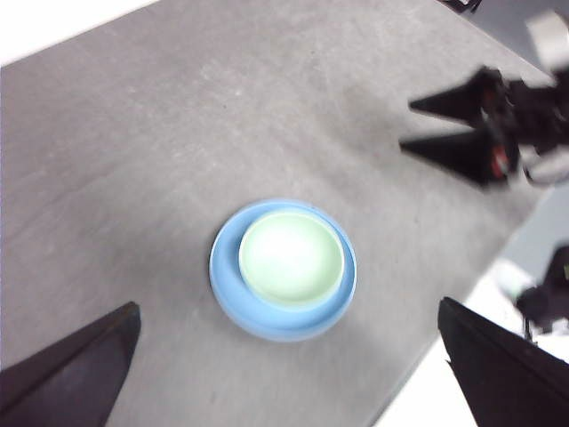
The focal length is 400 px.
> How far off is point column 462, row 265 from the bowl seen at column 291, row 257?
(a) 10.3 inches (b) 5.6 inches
(a)
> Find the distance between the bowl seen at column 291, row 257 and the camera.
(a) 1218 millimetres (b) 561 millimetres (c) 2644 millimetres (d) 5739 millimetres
(b)
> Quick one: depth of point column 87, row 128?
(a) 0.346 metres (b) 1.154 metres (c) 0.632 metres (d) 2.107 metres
(c)
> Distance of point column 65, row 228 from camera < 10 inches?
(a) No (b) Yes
(a)
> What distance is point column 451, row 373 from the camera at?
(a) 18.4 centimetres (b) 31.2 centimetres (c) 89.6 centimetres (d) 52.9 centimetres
(d)
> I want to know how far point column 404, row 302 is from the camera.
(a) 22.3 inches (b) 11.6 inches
(a)
